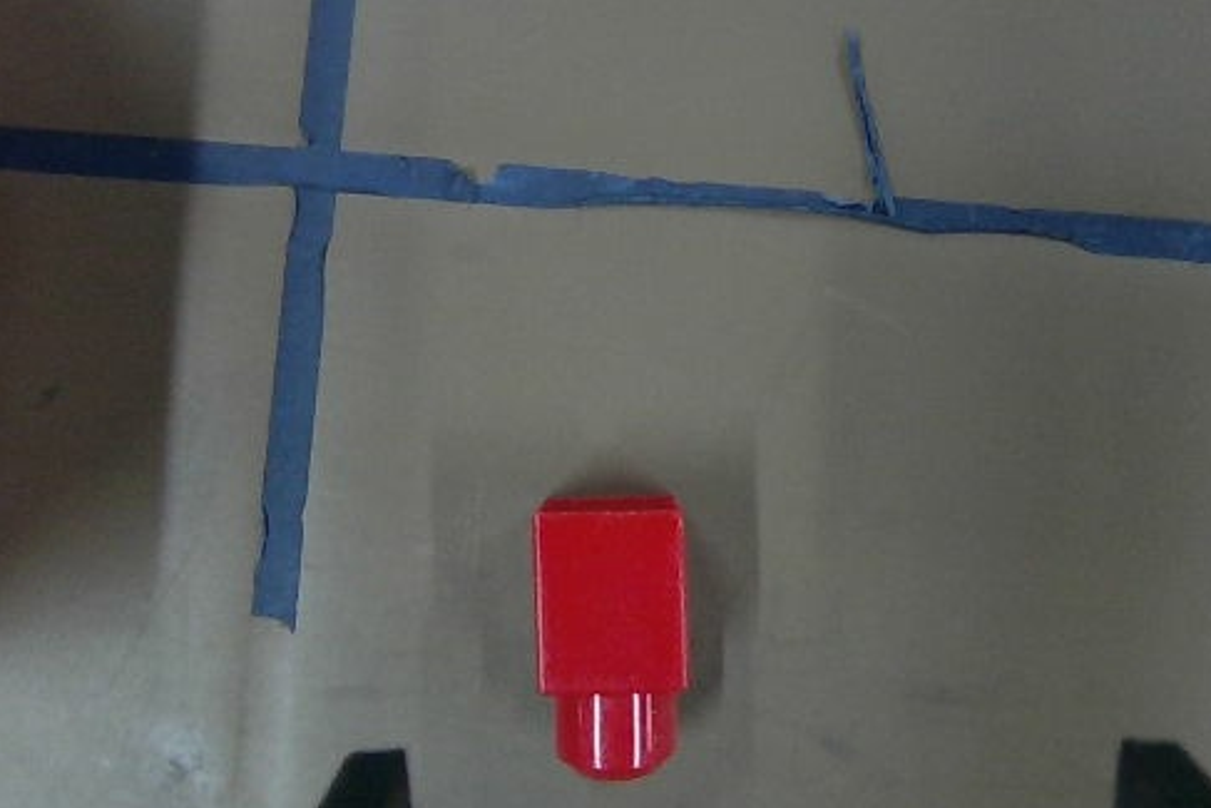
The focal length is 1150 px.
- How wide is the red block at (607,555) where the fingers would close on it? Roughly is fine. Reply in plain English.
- I'd estimate 3 centimeters.
